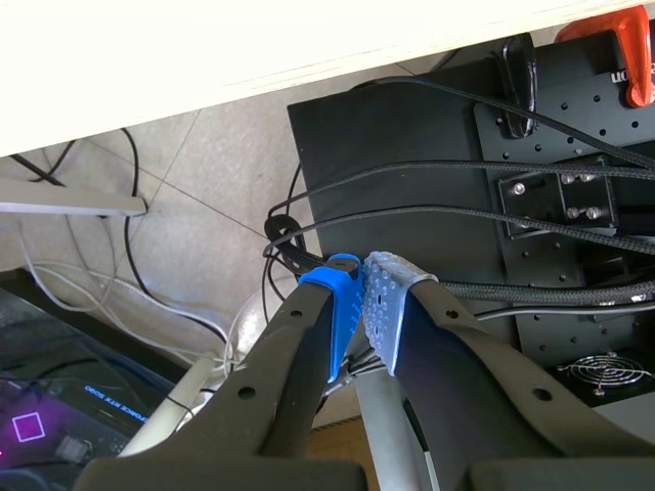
Operator: Quick one: how much further out is point 147,258 than point 385,265? Report lengths in centimeters. Reply in plain English.
Robot: Depth-wise, point 147,258 exceeds point 385,265 by 74.7 cm.
Operator: Seen from the camera, which is farther off, point 192,369 or point 237,72? Reply in plain English.
Robot: Out of point 192,369 and point 237,72, the one further from the camera is point 192,369.
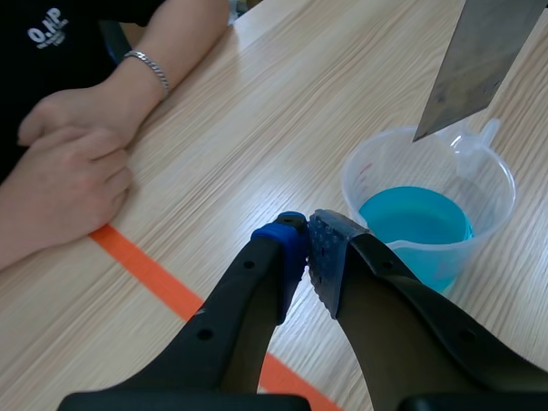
Operator: Quick one: how much further out is point 239,234 than point 307,300? Report lengths in centimeters. Reply in plain English.
Robot: Depth-wise, point 239,234 exceeds point 307,300 by 4.7 cm.
Operator: Seen from the camera, which is farther off, point 306,151 or point 48,192? Reply in plain English.
Robot: Out of point 306,151 and point 48,192, the one further from the camera is point 306,151.
